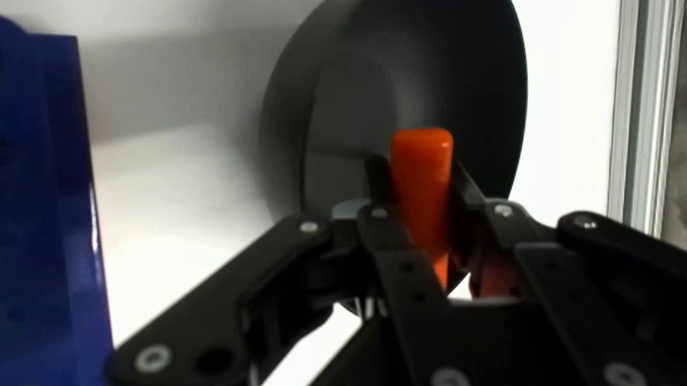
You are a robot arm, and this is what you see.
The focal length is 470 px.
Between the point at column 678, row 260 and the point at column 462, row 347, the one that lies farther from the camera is the point at column 678, row 260.
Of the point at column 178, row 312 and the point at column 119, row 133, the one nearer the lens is the point at column 178, row 312.
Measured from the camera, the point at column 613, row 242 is 11.9 centimetres away.
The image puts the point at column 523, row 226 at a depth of 12.9 centimetres.
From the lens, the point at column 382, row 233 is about 12.1 centimetres away.
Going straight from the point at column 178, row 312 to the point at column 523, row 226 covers 9.1 centimetres.
